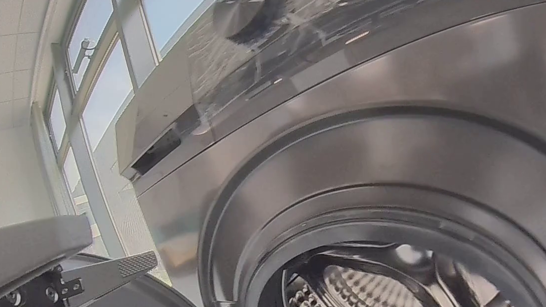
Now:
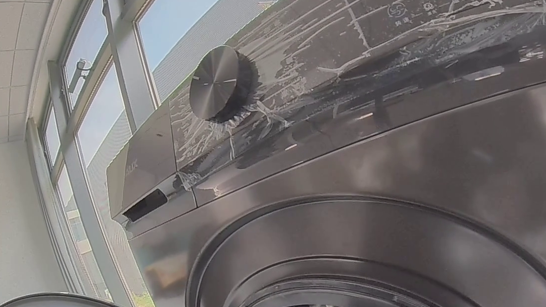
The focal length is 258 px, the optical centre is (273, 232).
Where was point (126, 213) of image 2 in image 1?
[136, 165]
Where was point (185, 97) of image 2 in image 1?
[205, 27]
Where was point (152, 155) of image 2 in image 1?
[166, 94]
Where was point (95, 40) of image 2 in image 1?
[99, 20]
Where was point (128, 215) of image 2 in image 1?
[138, 167]
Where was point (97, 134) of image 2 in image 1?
[103, 117]
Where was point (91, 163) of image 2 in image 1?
[98, 146]
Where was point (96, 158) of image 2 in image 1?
[102, 141]
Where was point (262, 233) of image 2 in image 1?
[288, 165]
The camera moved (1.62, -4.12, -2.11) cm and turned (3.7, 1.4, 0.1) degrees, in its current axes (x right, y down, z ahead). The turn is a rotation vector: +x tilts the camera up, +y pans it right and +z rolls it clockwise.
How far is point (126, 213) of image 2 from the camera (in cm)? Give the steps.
Match in image 1: (136, 165)
Lens distortion: too large to triangulate
Depth by eye ≈ 33.4 cm
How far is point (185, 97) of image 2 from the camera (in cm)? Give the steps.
Match in image 1: (205, 27)
Lens distortion: too large to triangulate
Depth by eye ≈ 21.8 cm
